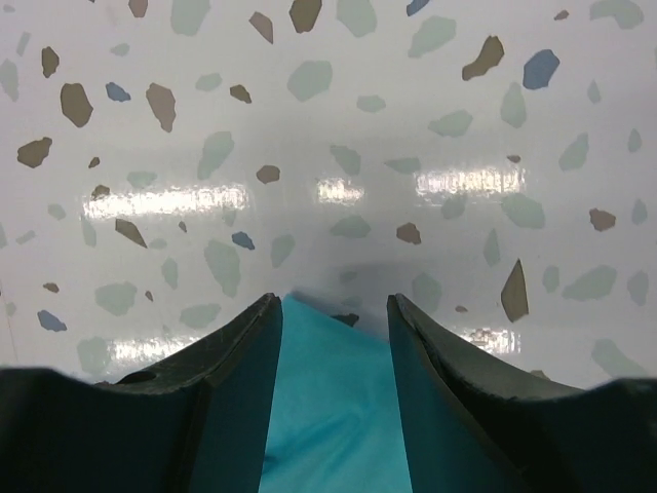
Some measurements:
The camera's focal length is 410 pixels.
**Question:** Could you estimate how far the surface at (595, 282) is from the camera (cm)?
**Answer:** Approximately 17.0 cm.

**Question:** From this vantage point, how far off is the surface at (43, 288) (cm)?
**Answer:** Maybe 19.6 cm.

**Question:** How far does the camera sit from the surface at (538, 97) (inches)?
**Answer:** 6.3 in, roughly.

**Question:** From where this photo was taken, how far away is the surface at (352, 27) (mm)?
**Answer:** Looks like 162 mm.

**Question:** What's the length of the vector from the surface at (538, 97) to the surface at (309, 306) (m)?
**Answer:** It comes to 0.129 m.

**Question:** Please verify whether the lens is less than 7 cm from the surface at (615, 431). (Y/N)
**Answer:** Y.

